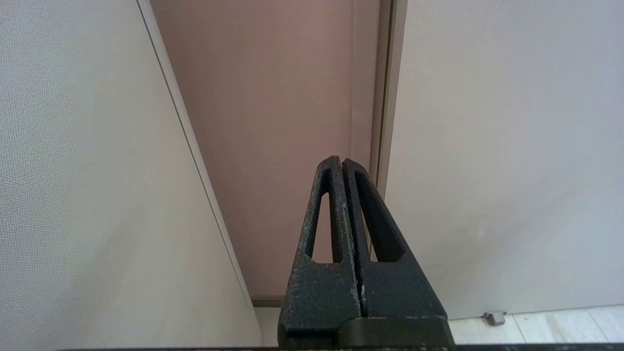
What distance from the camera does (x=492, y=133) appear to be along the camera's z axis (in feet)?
1.573

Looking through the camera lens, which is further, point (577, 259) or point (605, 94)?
point (577, 259)

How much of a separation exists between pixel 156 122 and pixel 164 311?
19.8 centimetres

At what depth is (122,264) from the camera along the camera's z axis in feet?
0.883

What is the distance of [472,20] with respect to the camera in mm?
382

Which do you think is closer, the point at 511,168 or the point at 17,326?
the point at 17,326

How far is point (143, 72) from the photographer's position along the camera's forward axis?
30.7cm

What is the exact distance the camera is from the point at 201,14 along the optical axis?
440 millimetres

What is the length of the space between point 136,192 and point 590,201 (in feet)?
2.369

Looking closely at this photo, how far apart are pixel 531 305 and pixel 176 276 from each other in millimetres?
854

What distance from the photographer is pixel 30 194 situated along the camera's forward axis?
0.190m

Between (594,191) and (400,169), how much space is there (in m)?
0.357

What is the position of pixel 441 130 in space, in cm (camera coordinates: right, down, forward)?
(18.9, -7.7, 47.6)

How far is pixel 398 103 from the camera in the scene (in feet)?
1.491

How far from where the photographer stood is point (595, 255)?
0.670m

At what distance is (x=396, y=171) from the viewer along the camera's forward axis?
1.719ft

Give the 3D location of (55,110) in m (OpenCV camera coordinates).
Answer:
(-0.175, -0.047, 0.208)

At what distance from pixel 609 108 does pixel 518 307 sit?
1.820ft

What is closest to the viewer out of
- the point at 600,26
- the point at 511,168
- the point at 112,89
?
the point at 112,89

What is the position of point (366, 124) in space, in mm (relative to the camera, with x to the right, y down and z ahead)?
(84, -94, 524)

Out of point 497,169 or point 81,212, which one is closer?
point 81,212

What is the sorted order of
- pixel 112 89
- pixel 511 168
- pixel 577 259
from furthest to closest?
pixel 577 259
pixel 511 168
pixel 112 89

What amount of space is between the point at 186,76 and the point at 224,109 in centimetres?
7.6
